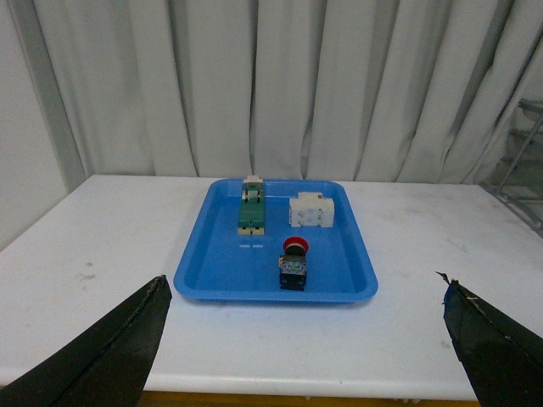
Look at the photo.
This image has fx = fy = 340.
depth at the spot at column 473, row 110 (millimetres):
654
the spot at column 222, row 315 or the spot at column 52, row 73 farther away:
spot at column 52, row 73
deeper of the spot at column 206, row 377 and the spot at column 19, row 136:
spot at column 19, row 136
the spot at column 74, row 60 distance from lens (millimetres):
626
the spot at column 75, row 51 camera depth (millimetres):
618
spatial distance the spot at column 222, row 315 to the spot at column 75, row 51 (millimetres):
552
